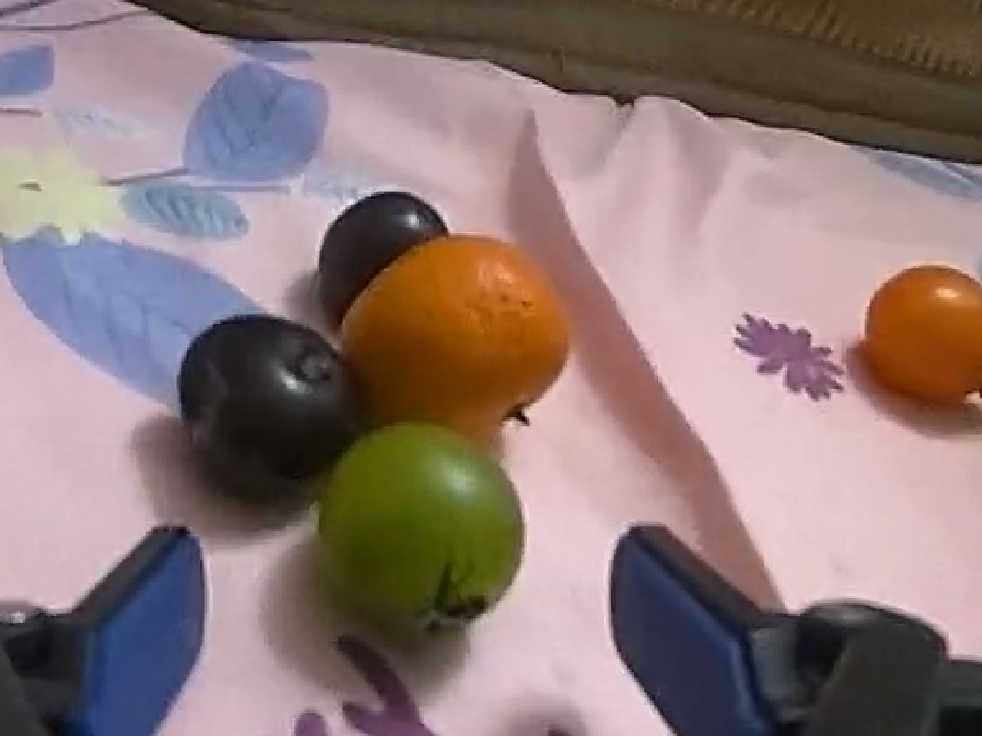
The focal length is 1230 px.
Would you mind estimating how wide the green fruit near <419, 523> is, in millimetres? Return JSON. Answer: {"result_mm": 27}
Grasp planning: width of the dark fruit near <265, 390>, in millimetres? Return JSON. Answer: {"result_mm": 25}
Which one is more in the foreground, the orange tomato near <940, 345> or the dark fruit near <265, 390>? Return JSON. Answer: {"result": "dark fruit"}
